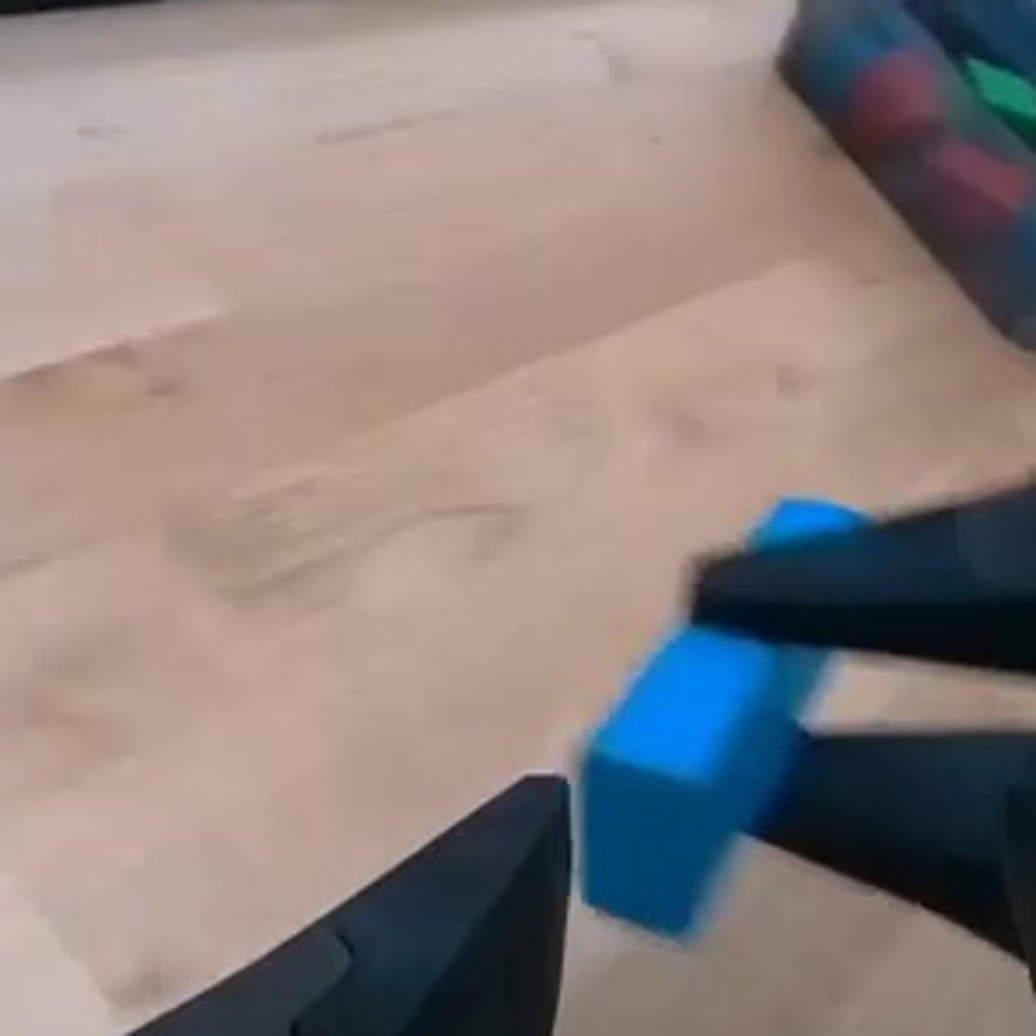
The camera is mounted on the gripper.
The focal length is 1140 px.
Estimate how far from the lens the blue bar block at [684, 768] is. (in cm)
11.8 cm
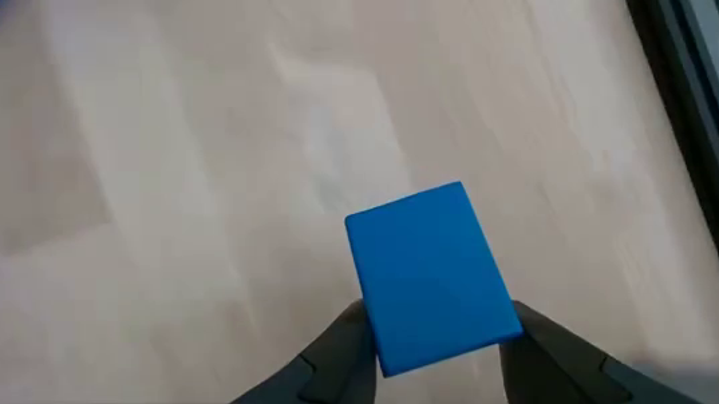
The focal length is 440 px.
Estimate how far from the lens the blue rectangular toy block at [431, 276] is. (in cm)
9.0 cm
